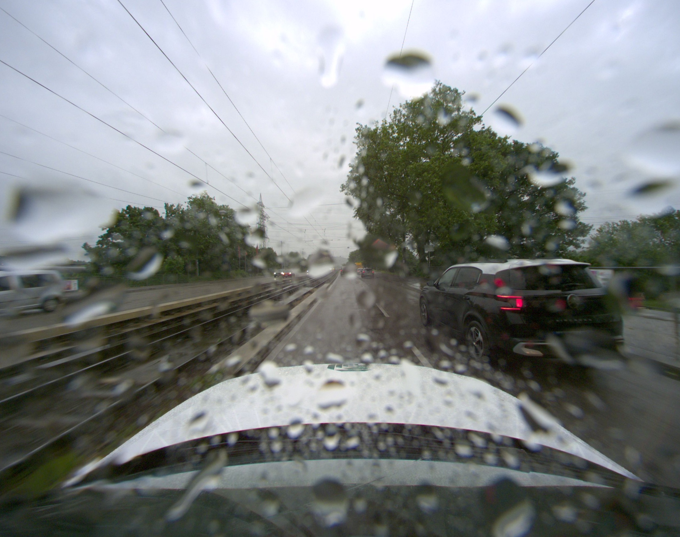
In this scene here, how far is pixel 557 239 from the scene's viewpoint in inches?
1053

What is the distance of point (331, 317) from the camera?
8.00m

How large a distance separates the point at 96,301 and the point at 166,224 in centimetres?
2481

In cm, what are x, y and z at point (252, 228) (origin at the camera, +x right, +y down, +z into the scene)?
(-1642, -747, 4885)

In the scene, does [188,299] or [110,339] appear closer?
[110,339]

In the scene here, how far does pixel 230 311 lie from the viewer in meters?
10.6

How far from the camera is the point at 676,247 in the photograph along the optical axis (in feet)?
129

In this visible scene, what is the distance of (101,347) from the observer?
238 inches

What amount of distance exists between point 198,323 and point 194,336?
169 cm

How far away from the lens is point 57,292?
11641 mm

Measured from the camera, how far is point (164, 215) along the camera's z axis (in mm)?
38454

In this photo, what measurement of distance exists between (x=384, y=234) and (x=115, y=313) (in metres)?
35.7

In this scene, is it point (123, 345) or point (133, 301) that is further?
point (133, 301)

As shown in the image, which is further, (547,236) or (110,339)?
(547,236)

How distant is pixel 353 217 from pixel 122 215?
31357 millimetres

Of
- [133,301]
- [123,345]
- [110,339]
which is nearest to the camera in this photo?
[123,345]

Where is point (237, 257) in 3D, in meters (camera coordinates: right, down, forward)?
(-25.46, -2.65, 64.98)

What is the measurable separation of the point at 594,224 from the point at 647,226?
27.1 meters

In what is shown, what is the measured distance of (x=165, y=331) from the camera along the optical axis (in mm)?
6921

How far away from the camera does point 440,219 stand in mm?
24877

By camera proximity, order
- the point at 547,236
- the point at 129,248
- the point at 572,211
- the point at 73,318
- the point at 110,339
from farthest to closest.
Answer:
1. the point at 129,248
2. the point at 572,211
3. the point at 547,236
4. the point at 73,318
5. the point at 110,339

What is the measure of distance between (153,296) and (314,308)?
1392 cm

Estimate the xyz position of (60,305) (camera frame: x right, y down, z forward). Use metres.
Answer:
(-12.38, 1.63, 11.75)
